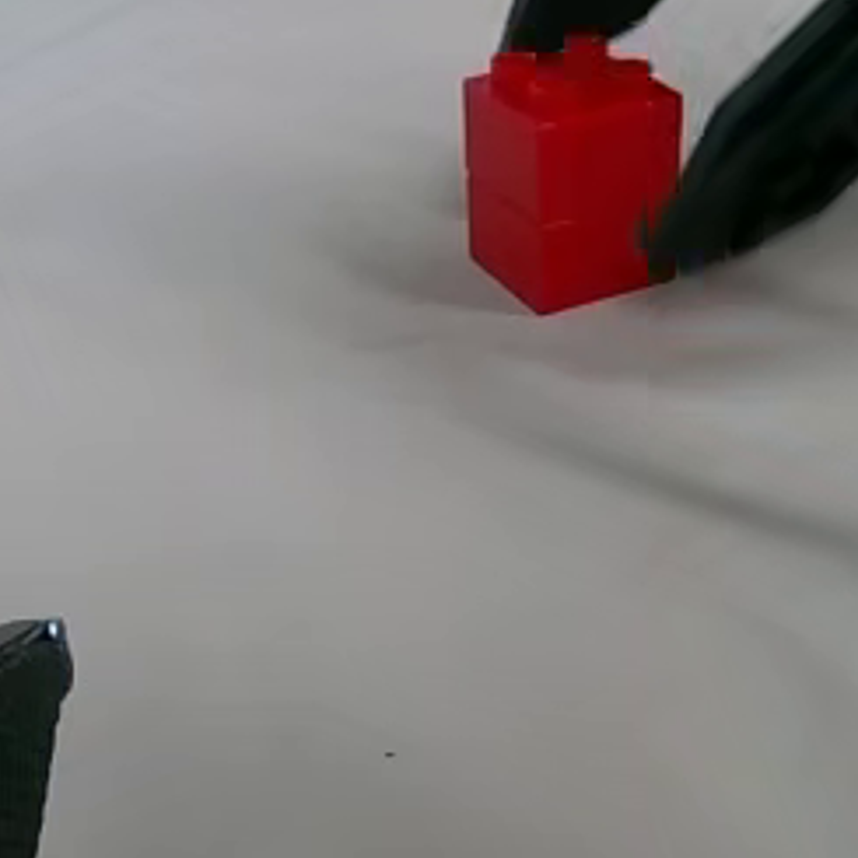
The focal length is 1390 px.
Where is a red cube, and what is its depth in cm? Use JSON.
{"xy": [565, 173], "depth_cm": 24.9}
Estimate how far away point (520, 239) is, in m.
0.26
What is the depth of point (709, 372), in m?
0.24
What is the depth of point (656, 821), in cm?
16.3
